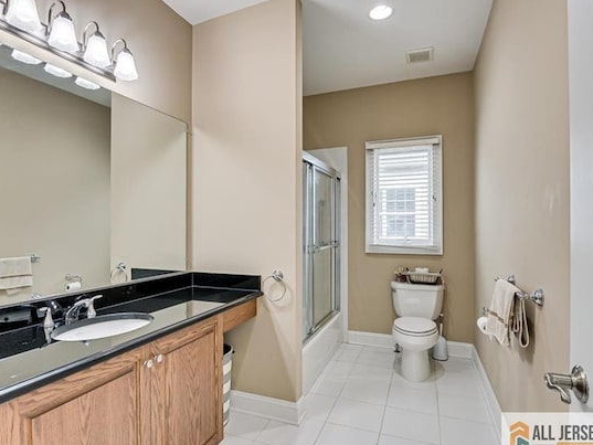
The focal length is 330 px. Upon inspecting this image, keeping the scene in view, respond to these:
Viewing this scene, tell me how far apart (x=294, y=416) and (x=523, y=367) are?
1328 millimetres

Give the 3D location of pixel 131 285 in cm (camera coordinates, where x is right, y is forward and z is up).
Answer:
(-100, 196, -38)

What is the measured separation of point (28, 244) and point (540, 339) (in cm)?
227

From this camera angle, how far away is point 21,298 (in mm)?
1418

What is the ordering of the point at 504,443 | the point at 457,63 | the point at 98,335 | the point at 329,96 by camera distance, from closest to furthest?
the point at 98,335, the point at 504,443, the point at 457,63, the point at 329,96

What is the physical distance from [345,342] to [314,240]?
1373mm

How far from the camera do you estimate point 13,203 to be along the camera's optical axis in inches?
56.1

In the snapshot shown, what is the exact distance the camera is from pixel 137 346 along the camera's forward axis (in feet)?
4.05

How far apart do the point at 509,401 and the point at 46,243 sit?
8.31 ft

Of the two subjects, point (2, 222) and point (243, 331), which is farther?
point (243, 331)

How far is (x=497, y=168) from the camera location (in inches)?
83.7

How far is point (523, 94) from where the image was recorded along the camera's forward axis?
1.58 meters

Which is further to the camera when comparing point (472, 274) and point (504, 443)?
point (472, 274)

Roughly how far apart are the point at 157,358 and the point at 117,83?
5.07ft

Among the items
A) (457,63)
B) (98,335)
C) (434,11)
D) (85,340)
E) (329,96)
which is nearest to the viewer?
(85,340)

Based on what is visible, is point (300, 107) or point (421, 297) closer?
point (300, 107)

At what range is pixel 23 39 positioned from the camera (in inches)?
56.6

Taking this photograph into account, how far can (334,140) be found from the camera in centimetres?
359

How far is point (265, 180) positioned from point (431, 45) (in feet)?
6.01

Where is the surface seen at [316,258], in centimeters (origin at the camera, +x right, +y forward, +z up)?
(17, 290, -32)

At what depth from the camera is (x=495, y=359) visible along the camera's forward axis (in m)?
2.18

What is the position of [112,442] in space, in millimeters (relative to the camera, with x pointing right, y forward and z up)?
(-668, 1164, -795)

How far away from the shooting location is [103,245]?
1.82 meters
